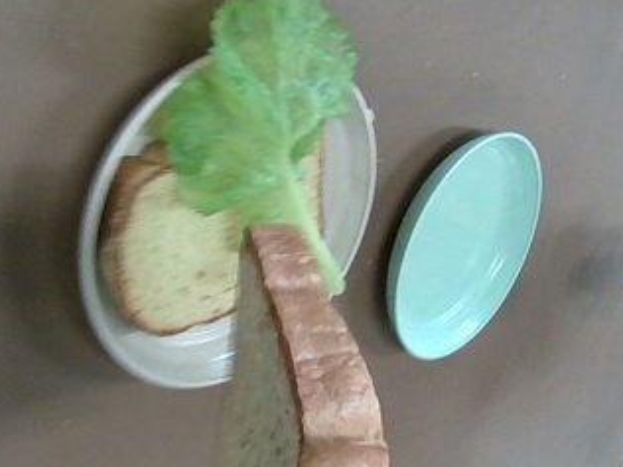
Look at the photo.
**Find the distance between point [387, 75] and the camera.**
About 49.7 centimetres from the camera.

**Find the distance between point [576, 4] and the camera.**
About 64.3 centimetres from the camera.

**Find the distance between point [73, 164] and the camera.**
About 36.3 centimetres from the camera.

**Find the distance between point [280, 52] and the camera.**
About 37.0 centimetres from the camera.

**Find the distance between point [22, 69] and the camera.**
About 33.0 centimetres from the camera.

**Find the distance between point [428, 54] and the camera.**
About 52.2 centimetres from the camera.

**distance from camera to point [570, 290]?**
Around 88.8 centimetres.

